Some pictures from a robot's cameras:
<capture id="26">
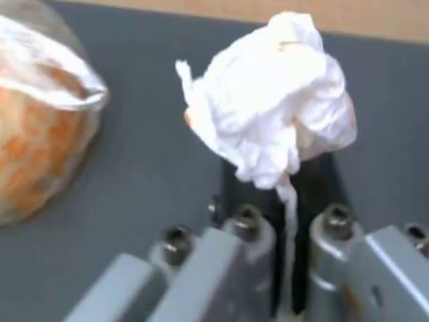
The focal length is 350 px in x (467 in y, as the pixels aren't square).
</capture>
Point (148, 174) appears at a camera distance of 19.8 centimetres.
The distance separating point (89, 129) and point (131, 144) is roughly 2.4 centimetres.
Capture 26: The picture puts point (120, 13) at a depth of 28.0 centimetres.
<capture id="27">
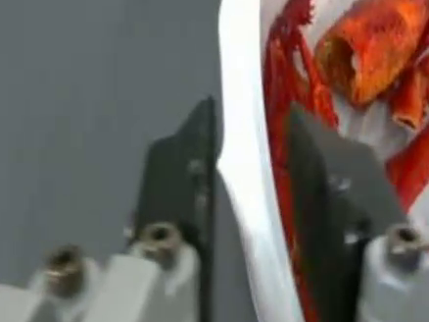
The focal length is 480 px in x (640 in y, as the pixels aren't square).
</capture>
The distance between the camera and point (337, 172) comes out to 10.0 centimetres.
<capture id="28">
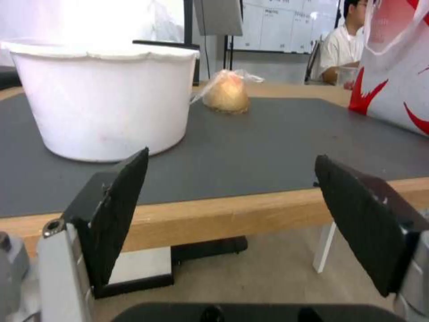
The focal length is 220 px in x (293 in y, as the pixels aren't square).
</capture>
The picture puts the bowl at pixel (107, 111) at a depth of 23.9 centimetres.
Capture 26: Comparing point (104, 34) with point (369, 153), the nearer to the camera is point (369, 153).
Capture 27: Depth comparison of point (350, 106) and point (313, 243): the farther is point (350, 106).
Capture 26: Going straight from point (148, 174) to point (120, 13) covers 12.9 centimetres.
